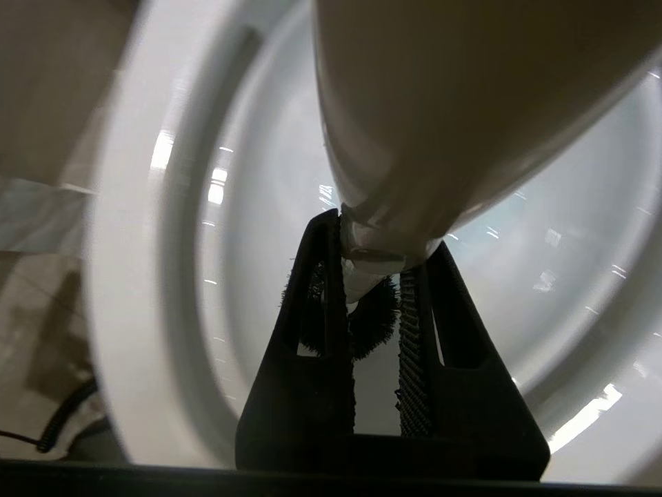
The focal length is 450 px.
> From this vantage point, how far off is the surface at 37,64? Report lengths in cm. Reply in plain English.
Its depth is about 54.8 cm.
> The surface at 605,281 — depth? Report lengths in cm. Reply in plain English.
Its depth is about 28.5 cm.
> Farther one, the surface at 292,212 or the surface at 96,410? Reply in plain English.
It's the surface at 96,410.
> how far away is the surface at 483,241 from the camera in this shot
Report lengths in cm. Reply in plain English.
Estimated at 36.3 cm.
